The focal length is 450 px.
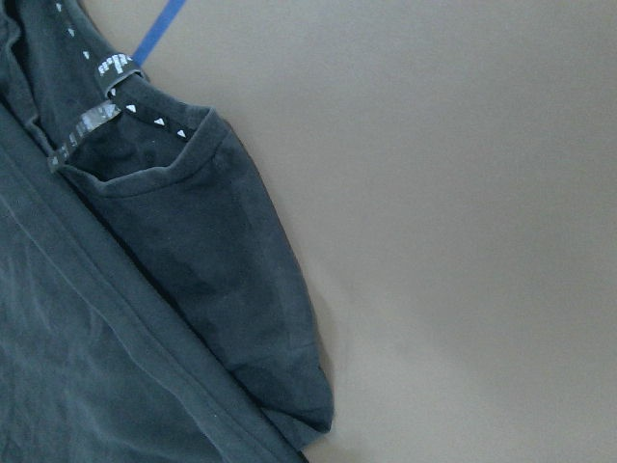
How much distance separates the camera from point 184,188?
0.282 metres

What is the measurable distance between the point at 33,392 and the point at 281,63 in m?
0.329

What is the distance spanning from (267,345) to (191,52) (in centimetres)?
18.5

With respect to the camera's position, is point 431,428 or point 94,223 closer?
point 431,428

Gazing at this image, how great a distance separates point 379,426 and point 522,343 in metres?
0.093

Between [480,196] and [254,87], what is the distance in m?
0.139

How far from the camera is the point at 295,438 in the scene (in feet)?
0.891

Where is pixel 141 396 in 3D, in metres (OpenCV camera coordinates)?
(-0.119, 0.118, 0.314)

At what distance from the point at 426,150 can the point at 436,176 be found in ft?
0.045

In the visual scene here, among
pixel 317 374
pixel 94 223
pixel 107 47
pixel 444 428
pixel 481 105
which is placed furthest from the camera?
pixel 94 223

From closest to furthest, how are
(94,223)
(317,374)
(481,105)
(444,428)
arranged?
(481,105), (444,428), (317,374), (94,223)

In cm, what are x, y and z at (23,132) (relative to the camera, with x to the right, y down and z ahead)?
(-21.3, -7.2, 33.1)

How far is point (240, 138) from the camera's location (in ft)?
0.876

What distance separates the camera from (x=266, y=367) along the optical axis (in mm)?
274

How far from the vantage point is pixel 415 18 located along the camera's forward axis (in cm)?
22.2

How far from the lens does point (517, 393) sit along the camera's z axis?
22.6 cm

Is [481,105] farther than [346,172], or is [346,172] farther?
[346,172]

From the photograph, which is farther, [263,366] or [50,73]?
[50,73]

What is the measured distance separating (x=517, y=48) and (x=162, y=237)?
23.1 centimetres

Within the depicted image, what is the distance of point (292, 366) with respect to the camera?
26.7 cm

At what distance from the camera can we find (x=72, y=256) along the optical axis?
30.9 cm

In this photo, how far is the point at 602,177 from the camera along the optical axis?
0.660ft

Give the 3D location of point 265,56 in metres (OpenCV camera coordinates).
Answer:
(-0.025, -0.099, 0.254)
